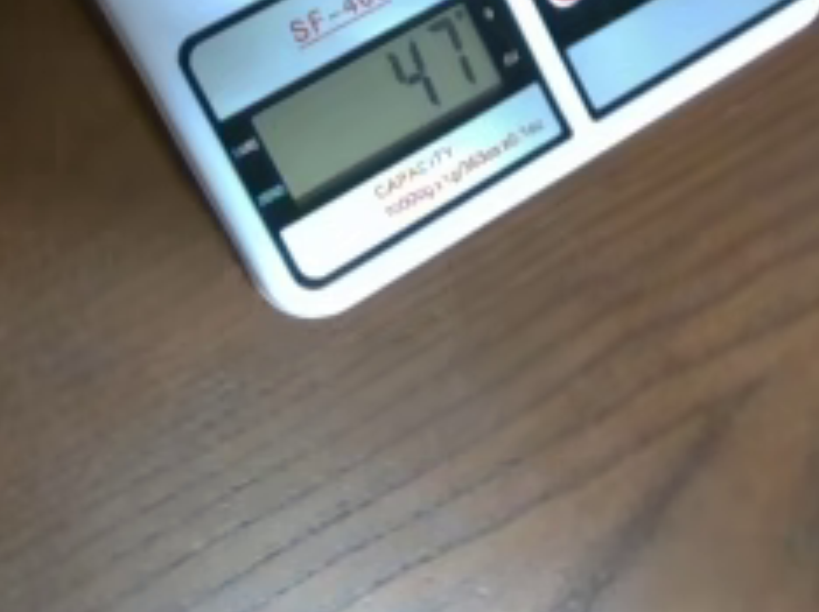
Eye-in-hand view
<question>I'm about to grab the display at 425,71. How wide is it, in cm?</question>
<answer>2.0 centimetres</answer>
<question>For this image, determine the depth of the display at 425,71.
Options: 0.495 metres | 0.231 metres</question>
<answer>0.231 metres</answer>
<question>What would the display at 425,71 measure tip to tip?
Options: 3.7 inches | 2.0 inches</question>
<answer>2.0 inches</answer>
